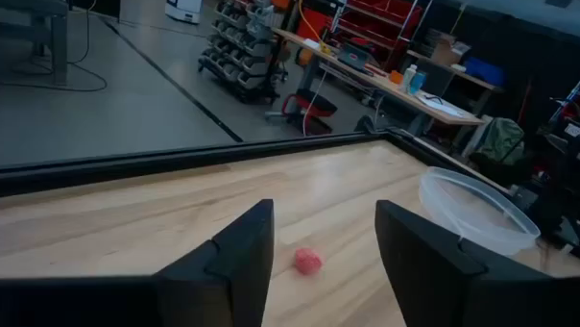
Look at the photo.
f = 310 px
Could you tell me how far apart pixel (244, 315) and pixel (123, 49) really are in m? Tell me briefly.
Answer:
Between pixel (244, 315) and pixel (123, 49), the distance is 3.98 meters.
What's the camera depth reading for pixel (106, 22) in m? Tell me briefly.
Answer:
By my estimate, pixel (106, 22) is 4.05 meters from the camera.
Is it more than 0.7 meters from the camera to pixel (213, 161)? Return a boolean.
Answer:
False
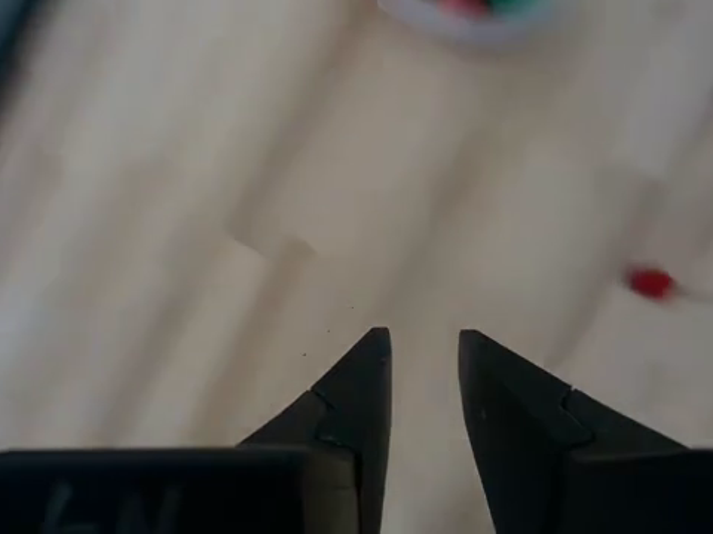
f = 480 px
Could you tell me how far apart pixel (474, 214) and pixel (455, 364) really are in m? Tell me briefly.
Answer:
Between pixel (474, 214) and pixel (455, 364), the distance is 0.11 meters.
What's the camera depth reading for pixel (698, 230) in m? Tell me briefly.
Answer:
By my estimate, pixel (698, 230) is 0.32 meters from the camera.
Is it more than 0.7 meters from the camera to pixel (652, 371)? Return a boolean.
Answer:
False
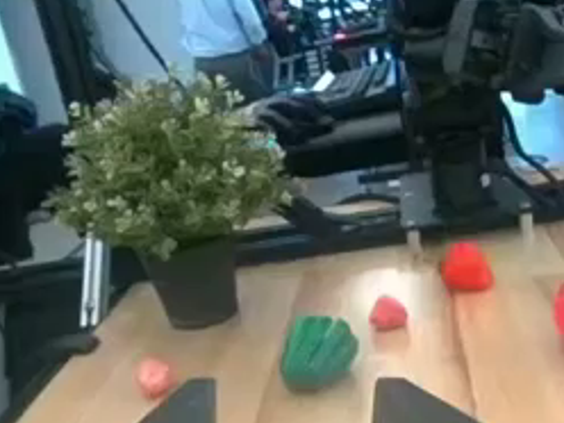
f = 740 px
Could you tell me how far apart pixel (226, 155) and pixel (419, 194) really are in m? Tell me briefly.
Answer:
Between pixel (226, 155) and pixel (419, 194), the distance is 0.30 meters.
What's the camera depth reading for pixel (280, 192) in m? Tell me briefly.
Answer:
By my estimate, pixel (280, 192) is 0.62 meters from the camera.
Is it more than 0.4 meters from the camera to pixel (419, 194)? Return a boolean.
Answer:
True
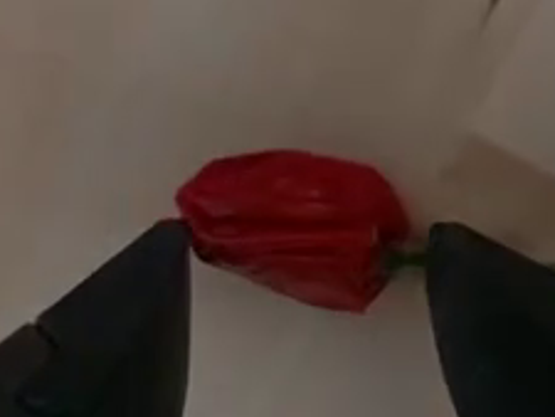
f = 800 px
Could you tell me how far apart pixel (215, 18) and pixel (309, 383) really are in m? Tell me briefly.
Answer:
Between pixel (215, 18) and pixel (309, 383), the distance is 0.05 meters.
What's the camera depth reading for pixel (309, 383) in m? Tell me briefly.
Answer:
By my estimate, pixel (309, 383) is 0.12 meters from the camera.
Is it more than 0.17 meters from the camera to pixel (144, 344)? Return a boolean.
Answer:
False
